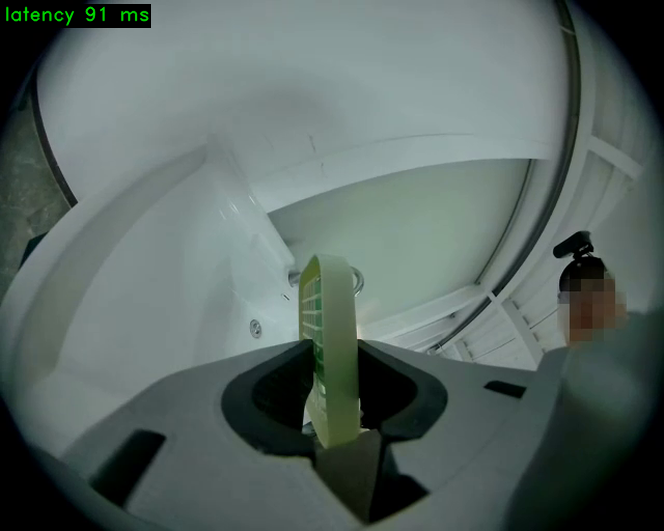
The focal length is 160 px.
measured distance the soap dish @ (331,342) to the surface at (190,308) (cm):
30.2
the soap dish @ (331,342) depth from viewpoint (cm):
8.6
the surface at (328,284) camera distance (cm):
9.6
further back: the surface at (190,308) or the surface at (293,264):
surface at (293,264)
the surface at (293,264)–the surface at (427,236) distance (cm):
78.1
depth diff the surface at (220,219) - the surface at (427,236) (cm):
-55.2
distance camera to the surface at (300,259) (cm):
76.7
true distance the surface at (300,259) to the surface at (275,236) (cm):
29.3
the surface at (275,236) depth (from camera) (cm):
48.1
